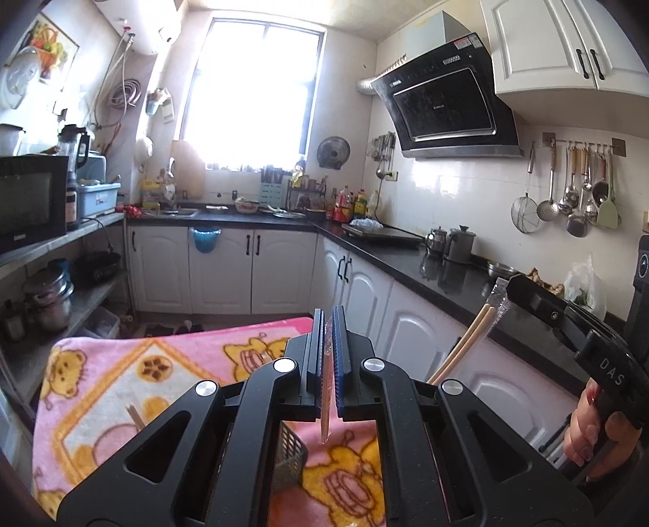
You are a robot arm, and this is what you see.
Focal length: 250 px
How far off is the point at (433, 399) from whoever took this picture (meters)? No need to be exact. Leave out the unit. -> 0.06
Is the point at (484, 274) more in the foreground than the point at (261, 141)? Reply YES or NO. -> YES
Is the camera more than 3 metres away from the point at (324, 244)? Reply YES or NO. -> NO
